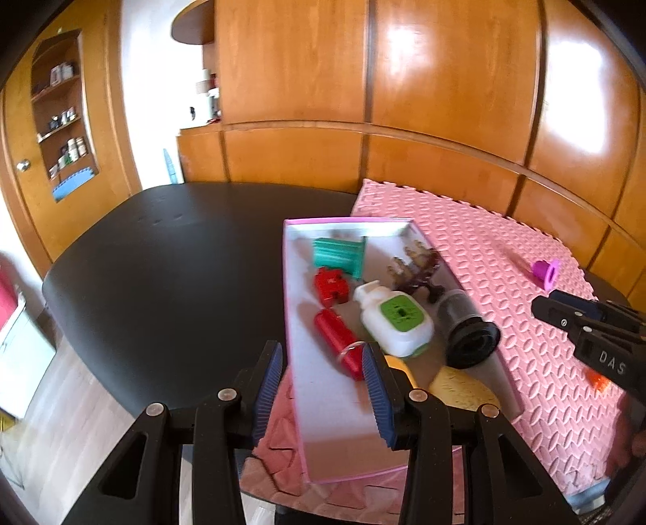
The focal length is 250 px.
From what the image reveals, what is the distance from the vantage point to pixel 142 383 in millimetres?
214

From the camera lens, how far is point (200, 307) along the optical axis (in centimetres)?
29.5

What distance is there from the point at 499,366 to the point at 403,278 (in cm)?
13.4

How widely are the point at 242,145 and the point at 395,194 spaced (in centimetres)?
41.6

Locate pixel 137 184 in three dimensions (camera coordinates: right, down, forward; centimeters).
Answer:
(-136.3, -72.6, 136.7)

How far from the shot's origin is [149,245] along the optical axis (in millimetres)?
411

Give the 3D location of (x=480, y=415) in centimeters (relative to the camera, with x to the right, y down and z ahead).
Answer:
(5.3, 4.5, 6.2)

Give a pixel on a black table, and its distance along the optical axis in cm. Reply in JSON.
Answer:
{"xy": [161, 262], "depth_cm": 37.0}

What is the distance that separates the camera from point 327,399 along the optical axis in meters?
0.185

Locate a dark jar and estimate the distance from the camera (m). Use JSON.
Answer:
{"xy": [468, 327], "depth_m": 0.183}

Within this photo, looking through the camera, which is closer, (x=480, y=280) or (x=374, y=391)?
(x=374, y=391)

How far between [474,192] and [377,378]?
565mm

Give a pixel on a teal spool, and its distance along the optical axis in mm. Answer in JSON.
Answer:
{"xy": [339, 252], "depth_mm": 270}

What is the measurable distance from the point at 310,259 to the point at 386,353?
0.521ft

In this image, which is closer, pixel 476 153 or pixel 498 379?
pixel 498 379

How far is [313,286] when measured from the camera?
274 mm

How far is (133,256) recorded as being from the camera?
0.390 meters

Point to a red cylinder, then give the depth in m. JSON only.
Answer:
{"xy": [337, 337], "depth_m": 0.205}

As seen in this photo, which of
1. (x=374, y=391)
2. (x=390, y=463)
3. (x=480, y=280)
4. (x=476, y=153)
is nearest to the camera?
(x=374, y=391)

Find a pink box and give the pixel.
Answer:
[288,282]

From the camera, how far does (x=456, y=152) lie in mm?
431

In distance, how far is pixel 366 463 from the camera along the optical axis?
5.75 inches
